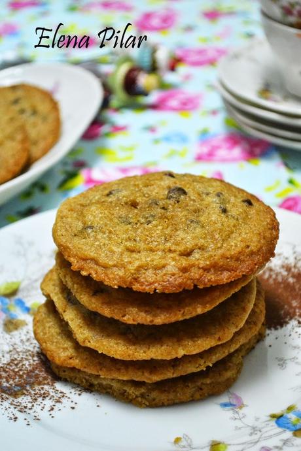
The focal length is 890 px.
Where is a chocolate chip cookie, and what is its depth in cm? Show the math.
Position in the image: (165, 233)
Endpoints: (53, 233), (277, 233)
Size in pixels = 277 − 53 = 224 px
True size ≈ 7.4 cm
Distance = focal length × true size ÷ size in pixels = 890 × 7.4 ÷ 224 = 29.4 cm
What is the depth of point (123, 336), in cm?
28.8
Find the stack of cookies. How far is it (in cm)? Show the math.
Position in the image: (156, 287)
Endpoints: (67, 380), (246, 193)
Size in pixels = √((246 − 67)² + (380 − 193)²) = 259 px
True size ≈ 8.5 cm
Distance = focal length × true size ÷ size in pixels = 890 × 8.5 ÷ 259 = 29.2 cm
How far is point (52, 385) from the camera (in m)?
0.30
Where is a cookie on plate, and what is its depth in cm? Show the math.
Position in the image: (133, 369)
Endpoints: (43, 350), (259, 330)
Size in pixels = √((259 − 43)² + (350 − 330)²) = 217 px
True size ≈ 7.3 cm
Distance = focal length × true size ÷ size in pixels = 890 × 7.3 ÷ 217 = 29.9 cm
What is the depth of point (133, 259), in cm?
28.1
